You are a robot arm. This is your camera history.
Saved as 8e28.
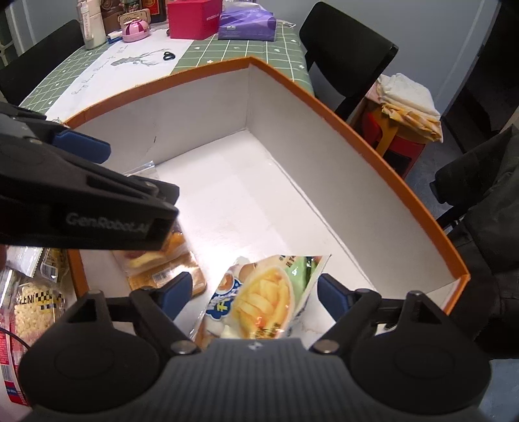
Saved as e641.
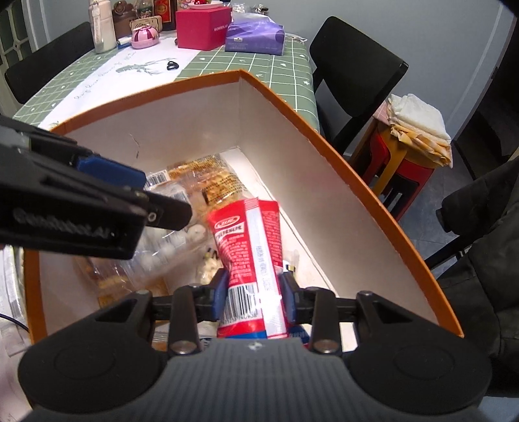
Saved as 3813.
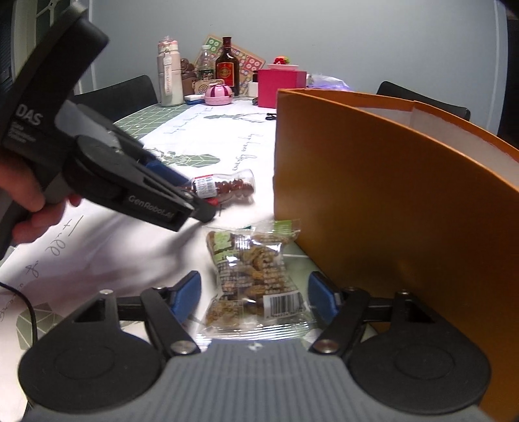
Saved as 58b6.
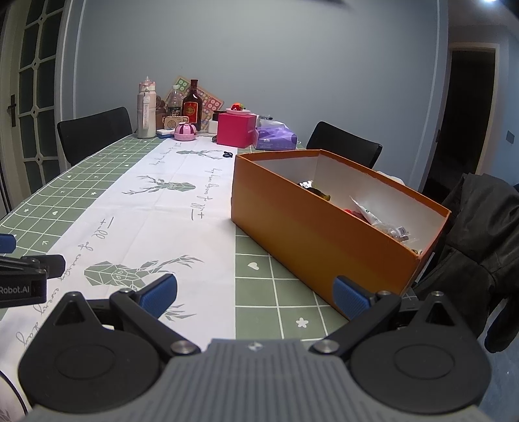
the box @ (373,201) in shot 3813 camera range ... 4.4 inches.
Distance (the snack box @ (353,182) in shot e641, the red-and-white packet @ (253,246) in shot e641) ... 3.0 inches.
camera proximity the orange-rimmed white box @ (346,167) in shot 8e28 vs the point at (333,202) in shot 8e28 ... The orange-rimmed white box @ (346,167) in shot 8e28.
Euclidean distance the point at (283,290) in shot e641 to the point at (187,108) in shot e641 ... 7.8 inches.
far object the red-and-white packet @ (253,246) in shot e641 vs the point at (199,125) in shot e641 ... The point at (199,125) in shot e641.
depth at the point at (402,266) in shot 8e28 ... 6.8 inches.
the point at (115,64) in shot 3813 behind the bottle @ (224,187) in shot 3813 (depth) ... 24.1 inches.
